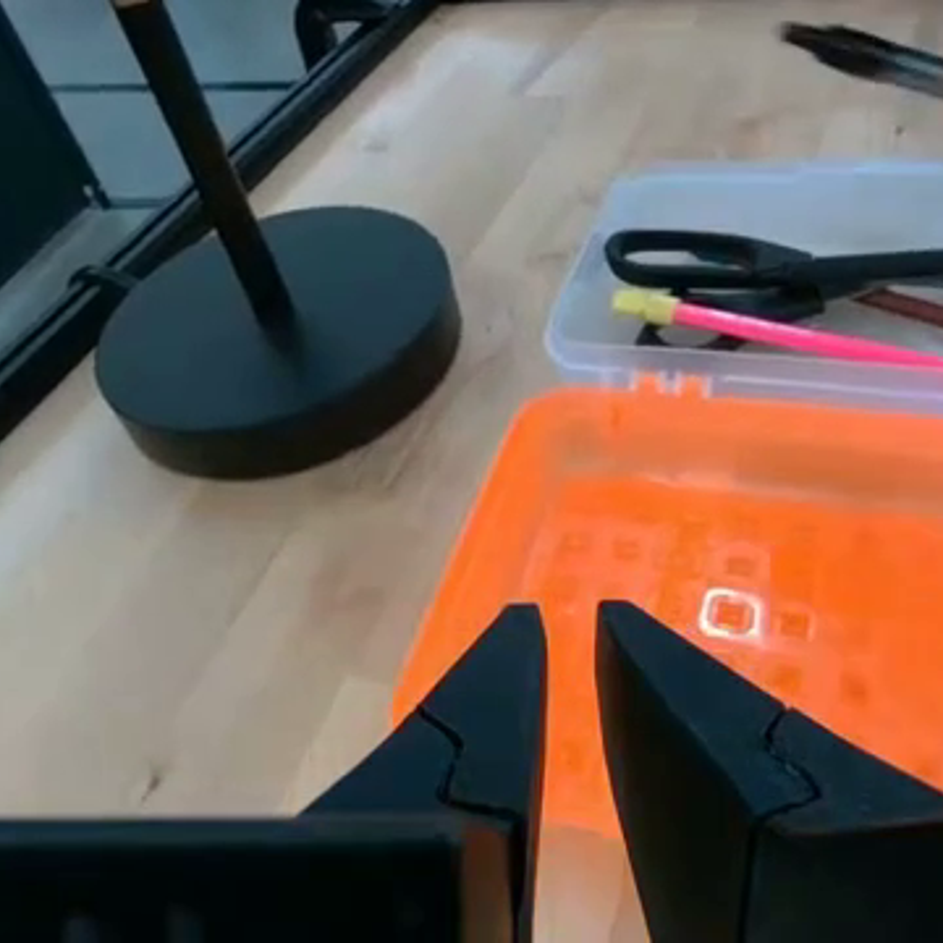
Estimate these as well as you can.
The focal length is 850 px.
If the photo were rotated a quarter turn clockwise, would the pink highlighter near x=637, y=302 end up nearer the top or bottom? bottom
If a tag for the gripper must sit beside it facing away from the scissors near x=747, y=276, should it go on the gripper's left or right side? left
